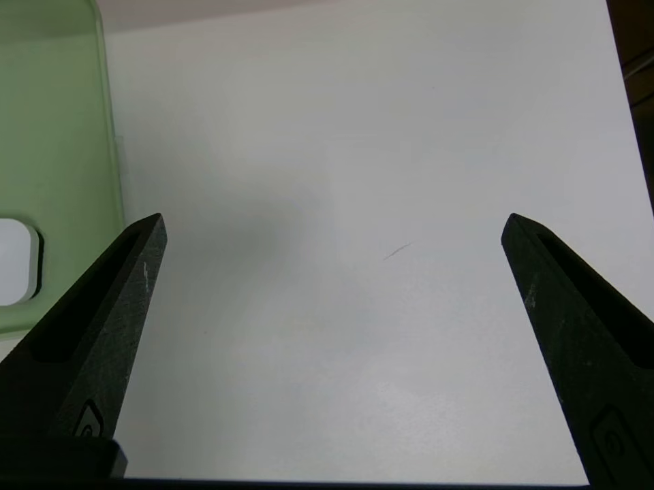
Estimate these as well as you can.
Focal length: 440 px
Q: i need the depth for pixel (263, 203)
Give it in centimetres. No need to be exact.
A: 34
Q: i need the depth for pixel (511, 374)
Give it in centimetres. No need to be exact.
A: 34
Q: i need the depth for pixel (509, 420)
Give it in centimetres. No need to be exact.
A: 33
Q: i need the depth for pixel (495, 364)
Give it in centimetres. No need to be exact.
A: 34
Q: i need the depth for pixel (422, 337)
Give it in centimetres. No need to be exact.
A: 34
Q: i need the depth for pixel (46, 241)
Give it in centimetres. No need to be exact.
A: 32
